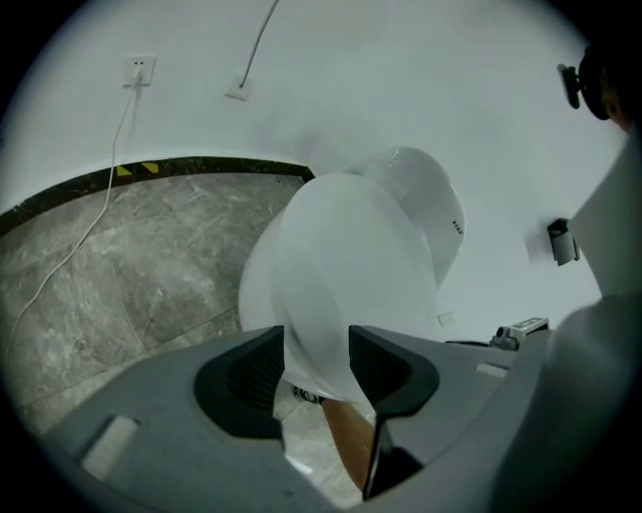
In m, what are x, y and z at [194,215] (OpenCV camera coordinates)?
(-0.483, -0.149, 0.467)

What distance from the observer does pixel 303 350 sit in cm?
10.2

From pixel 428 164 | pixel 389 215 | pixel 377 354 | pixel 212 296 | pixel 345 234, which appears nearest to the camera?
pixel 377 354

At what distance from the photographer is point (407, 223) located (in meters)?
0.309

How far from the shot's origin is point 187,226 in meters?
0.436

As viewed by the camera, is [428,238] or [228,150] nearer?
[428,238]

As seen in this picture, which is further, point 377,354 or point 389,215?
point 389,215

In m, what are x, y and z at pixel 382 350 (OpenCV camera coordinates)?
(0.029, 0.046, 0.063)

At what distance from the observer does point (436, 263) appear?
401mm

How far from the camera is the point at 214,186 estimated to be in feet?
1.857

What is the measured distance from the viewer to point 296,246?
124mm

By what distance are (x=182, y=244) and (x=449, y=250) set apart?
86.9 centimetres

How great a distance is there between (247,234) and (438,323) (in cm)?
112.3

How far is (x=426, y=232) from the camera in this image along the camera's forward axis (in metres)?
0.415

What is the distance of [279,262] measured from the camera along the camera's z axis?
0.374 ft

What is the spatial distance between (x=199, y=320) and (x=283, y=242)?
456 millimetres

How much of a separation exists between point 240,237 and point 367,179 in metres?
0.501

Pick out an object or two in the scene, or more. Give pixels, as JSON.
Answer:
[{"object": "wall socket", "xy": [139, 69]}]
